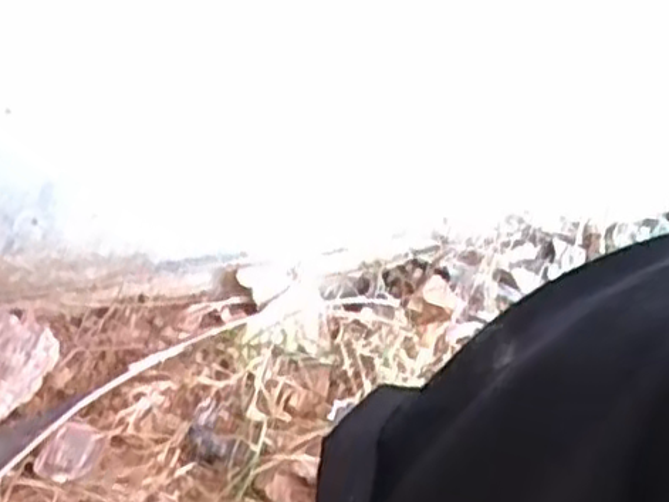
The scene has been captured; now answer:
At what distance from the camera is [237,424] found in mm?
799

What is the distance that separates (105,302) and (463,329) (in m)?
0.328

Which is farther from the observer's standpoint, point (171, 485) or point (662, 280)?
point (171, 485)

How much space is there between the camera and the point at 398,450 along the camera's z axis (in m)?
0.403

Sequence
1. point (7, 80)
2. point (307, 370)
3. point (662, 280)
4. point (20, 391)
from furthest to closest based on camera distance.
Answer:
point (307, 370), point (20, 391), point (7, 80), point (662, 280)

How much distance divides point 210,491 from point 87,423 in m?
0.121

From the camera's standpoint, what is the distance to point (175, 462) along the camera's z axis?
2.473 feet

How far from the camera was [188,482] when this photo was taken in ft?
2.452

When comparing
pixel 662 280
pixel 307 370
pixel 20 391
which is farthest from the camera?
pixel 307 370

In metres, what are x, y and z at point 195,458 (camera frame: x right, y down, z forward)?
(-0.112, 0.167, 0.760)

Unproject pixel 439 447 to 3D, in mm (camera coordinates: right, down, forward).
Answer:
(43, 80, 384)

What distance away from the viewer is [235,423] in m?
0.799

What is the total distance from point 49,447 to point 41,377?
0.060 meters

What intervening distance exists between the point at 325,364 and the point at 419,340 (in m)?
0.089

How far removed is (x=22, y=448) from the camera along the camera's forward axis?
74.7cm

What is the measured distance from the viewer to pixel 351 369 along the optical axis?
0.810 meters

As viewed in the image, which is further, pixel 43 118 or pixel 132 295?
pixel 132 295

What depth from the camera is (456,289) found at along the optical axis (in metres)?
0.912

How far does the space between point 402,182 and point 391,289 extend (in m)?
0.156

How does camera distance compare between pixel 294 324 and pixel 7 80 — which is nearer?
pixel 7 80

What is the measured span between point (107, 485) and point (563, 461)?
46.8 centimetres

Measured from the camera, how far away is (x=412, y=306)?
902 millimetres

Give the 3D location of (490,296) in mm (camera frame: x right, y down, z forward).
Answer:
(146, 43, 886)
